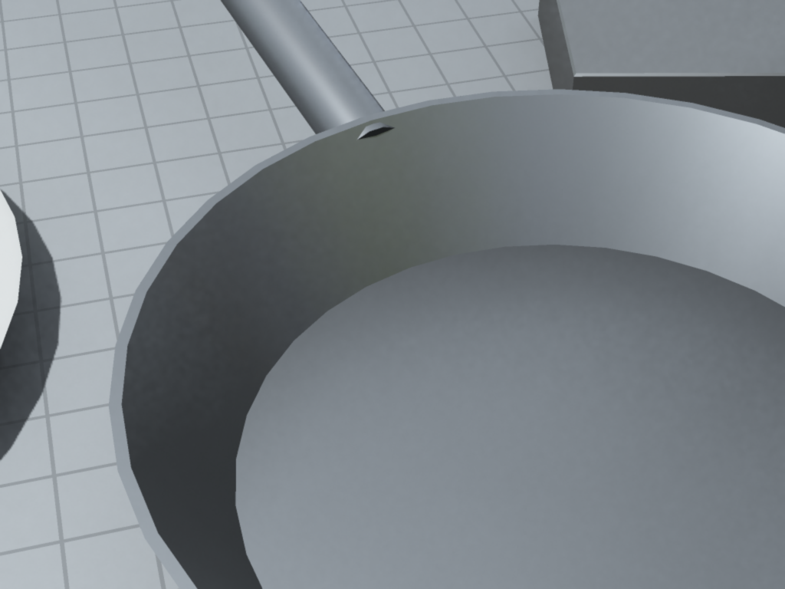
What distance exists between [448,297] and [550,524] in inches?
3.59

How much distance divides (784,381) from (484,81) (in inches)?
7.20

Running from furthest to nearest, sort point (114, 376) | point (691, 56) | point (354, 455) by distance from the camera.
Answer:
point (691, 56) → point (354, 455) → point (114, 376)

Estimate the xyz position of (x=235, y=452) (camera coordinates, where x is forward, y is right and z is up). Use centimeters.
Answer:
(35.6, -4.2, -4.2)

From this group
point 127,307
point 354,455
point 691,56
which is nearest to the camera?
point 354,455

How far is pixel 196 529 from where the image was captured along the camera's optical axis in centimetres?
30.9

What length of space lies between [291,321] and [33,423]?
0.078 meters

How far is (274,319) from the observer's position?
15.14 inches

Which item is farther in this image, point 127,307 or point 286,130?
point 286,130

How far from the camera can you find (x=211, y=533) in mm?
317

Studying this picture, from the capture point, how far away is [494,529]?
1.107ft

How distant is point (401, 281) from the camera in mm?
411

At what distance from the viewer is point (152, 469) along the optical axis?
30.8 cm

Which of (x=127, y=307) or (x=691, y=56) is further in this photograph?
(x=691, y=56)

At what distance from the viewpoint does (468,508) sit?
342 mm

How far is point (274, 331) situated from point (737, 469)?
13.4 centimetres

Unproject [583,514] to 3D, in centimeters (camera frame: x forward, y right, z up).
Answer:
(34.1, 4.9, -5.6)

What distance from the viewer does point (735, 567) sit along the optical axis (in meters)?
0.329

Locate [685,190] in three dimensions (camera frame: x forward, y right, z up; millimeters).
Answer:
(415, 92, 32)

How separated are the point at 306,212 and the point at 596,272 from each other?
3.66 inches

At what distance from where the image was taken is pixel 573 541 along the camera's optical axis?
1.098 ft

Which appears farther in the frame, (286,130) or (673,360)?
(286,130)

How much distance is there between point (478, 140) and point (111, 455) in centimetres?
14.9
